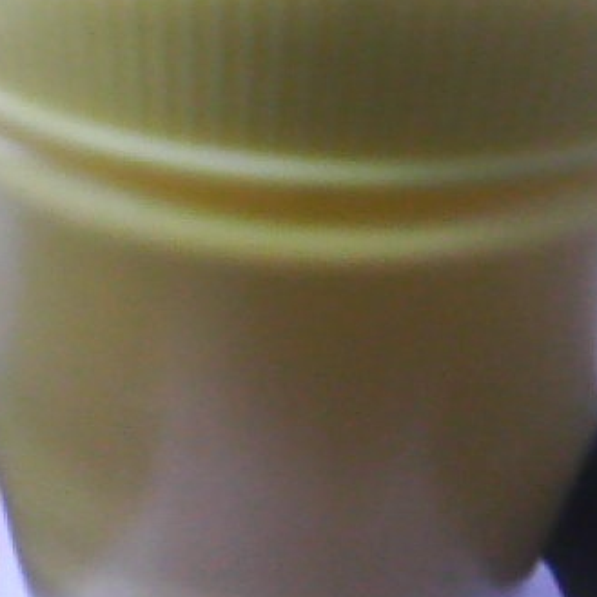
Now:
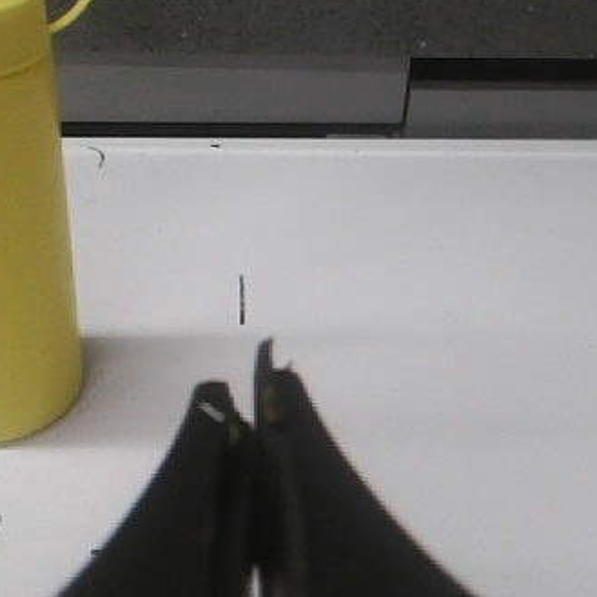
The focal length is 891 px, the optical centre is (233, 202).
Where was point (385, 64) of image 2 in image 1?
out of view
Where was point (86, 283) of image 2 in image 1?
hidden
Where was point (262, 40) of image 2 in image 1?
out of view
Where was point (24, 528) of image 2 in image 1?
out of view
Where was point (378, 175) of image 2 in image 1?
out of view
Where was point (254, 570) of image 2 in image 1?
on the gripper
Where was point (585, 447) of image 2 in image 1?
out of view
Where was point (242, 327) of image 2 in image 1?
out of view
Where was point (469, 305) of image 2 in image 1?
out of view
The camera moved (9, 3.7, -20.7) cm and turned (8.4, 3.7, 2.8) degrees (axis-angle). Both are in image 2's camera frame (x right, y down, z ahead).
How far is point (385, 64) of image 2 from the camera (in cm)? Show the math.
Match in image 1: out of view, so can't triangulate
Estimated depth ≈ 52.9 cm
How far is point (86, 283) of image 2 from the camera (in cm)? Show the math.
Match in image 1: hidden, so can't triangulate
Estimated depth ≈ 41.4 cm
